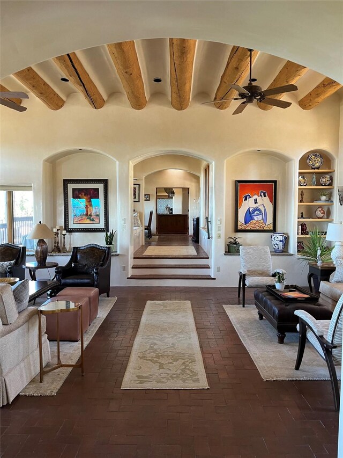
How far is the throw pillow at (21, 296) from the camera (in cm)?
313.7
